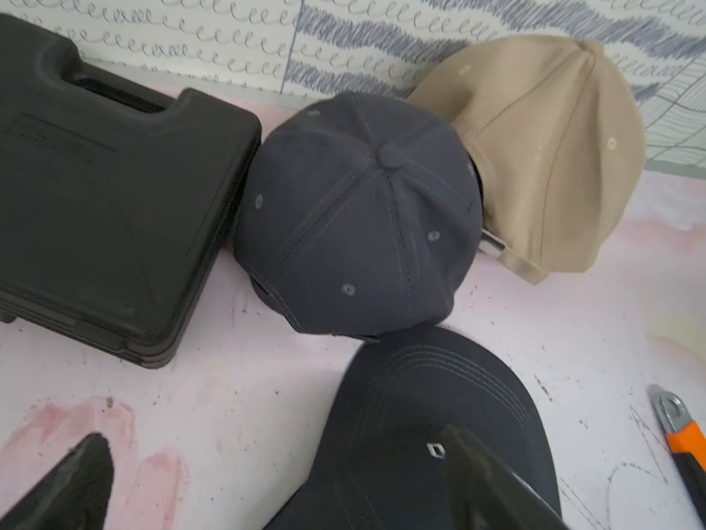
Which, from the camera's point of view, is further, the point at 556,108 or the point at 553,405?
the point at 553,405

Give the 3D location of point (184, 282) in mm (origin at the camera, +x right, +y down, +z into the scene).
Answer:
(-100, 10, 218)

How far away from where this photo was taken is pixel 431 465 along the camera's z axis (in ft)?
0.73

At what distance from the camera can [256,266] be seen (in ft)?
0.83

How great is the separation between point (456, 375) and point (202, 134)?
241 millimetres

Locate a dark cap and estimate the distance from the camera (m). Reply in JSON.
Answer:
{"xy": [411, 394], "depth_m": 0.284}

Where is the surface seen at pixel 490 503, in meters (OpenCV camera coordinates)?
(0.025, 0.043, 0.087)

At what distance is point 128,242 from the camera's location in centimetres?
21.2

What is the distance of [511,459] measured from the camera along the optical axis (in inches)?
11.20

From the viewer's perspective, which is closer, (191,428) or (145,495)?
(145,495)

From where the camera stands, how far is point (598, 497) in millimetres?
331

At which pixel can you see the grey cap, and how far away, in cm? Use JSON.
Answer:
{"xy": [360, 217], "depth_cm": 22.8}

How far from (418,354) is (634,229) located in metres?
0.33

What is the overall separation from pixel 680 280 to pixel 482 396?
12.08 inches

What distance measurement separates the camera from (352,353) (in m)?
0.31

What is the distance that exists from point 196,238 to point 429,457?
0.571ft

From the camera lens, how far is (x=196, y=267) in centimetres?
22.6

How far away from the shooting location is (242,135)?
0.908ft

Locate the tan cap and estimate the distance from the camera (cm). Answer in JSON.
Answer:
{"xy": [554, 145], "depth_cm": 31.7}

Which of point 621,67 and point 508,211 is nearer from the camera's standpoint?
point 508,211
